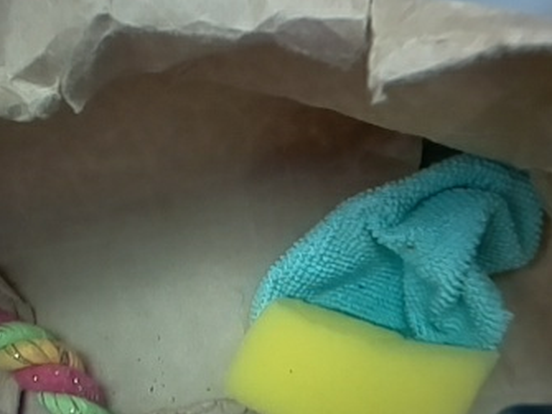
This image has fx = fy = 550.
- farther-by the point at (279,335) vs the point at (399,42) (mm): 54
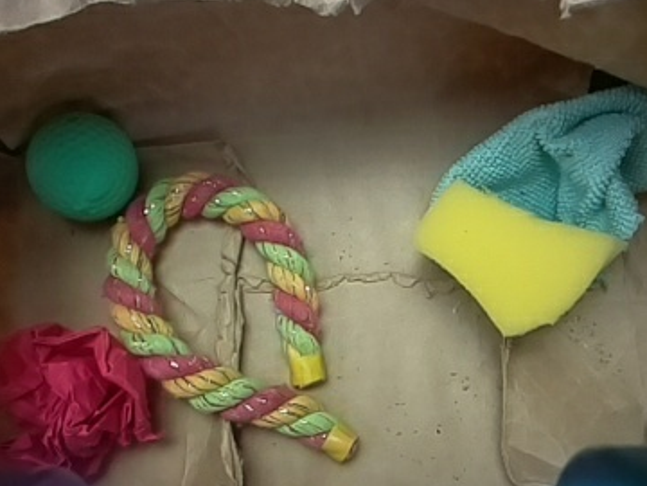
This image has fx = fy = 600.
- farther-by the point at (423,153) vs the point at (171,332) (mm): 38
